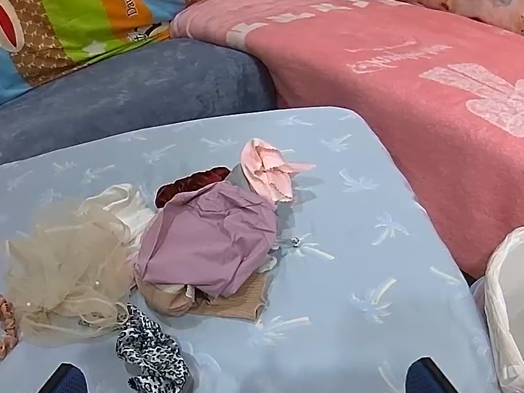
Which side of the blue-grey cushion near (173, 80) do I nudge, right or left, so it ends up farther from the middle of the image?
(A) left (B) right
Answer: B
Would the NumPy slice img[:, img.shape[1] // 2:] include the part of the blue-grey cushion near (173, 80)?
(A) yes (B) no
Answer: B
